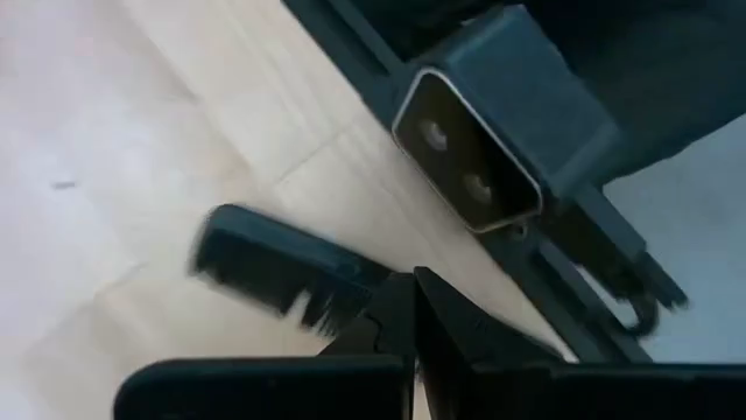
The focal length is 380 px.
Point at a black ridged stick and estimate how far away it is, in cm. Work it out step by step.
Location: (280, 266)
Endpoints: (269, 306), (304, 232)
Span in the image = sqrt((304 - 269)^2 + (306 - 232)^2) = 82 px
Real span ≈ 2.6 cm
Distance from the camera = focal length * real span / span in the image = 380 * 2.6 / 82 = 12.0 cm
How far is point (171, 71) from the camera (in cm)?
12.6
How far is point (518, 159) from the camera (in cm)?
7.9
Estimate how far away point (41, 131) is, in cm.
12.2
